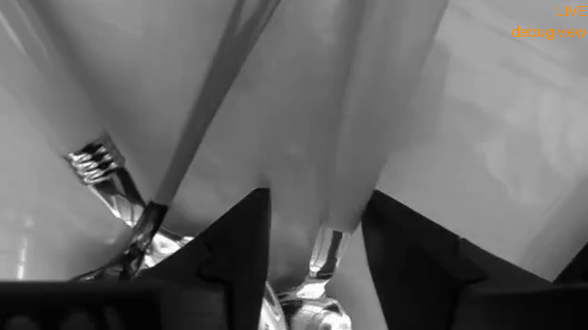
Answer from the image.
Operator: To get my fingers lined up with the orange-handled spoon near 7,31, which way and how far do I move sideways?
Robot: Left by 2.5 inches.
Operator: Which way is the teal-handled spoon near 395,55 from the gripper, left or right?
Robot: Right.
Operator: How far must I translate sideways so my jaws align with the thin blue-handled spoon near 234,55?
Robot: Left by 0.8 inches.
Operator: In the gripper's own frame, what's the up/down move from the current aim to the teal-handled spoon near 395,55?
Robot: Up by 1.7 inches.
